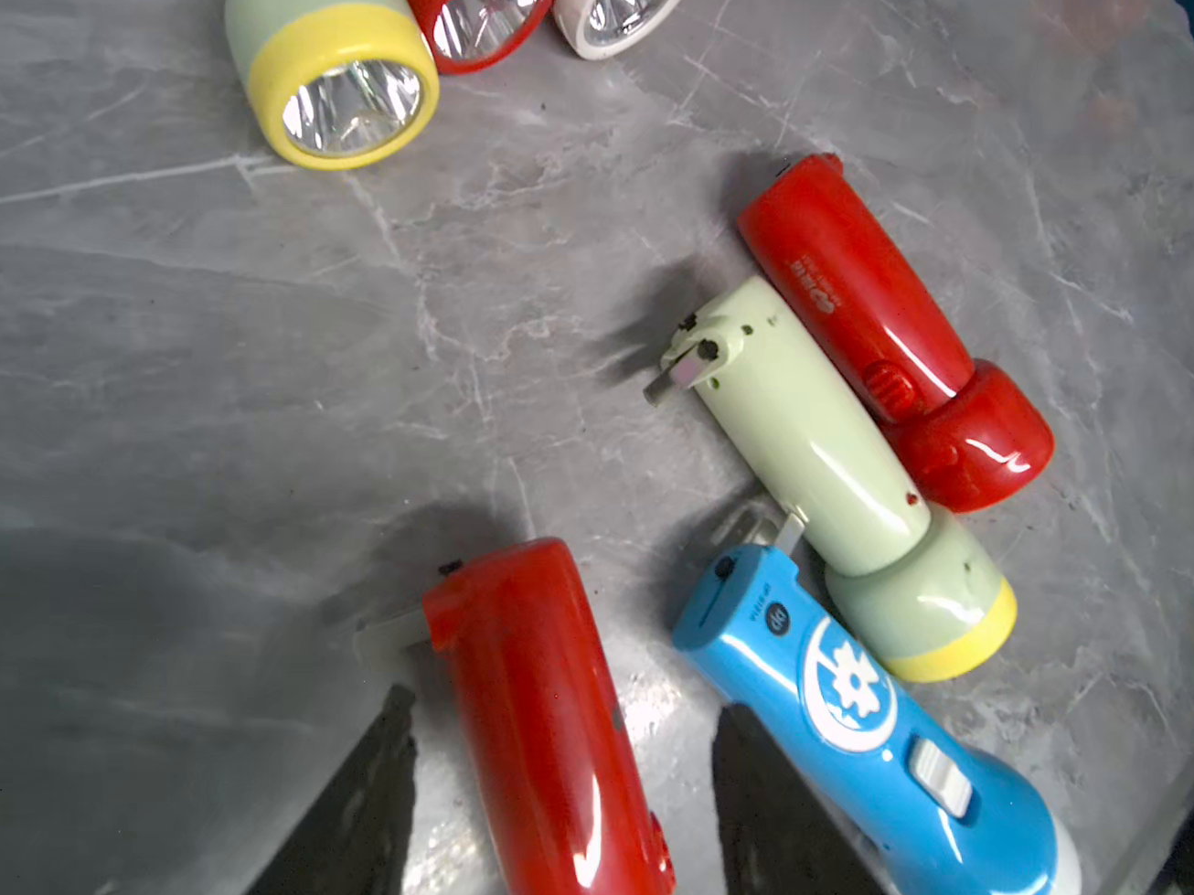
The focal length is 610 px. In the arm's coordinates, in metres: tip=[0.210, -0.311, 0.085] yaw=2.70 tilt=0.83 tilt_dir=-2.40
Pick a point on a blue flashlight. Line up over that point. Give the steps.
Blue flashlight: at (858, 719)
Where the gripper would land: (505, 691)
Offset right in the image ≈ 0.097 m
Offset up in the image ≈ -0.013 m
Image right, in the arm's axes = (cos(yaw), sin(yaw)) = (cos(2.70), sin(2.70)) = (-0.904, 0.427)
Image up, in the arm's axes = (-sin(yaw), cos(yaw)) = (-0.427, -0.904)
Move = offset right × image right + offset up × image up = 0.097 × (-0.904, 0.427) + (-0.013) × (-0.427, -0.904) = (-0.082, 0.053) m
Goal = tip + move = (0.210, -0.311) + (-0.082, 0.053) = (0.128, -0.258) m
Distance to move = √((-0.082)² + 0.053²) = 0.098 m
Already lined up (within 0.02 m)? 0.098 ≥ 0.02, so no
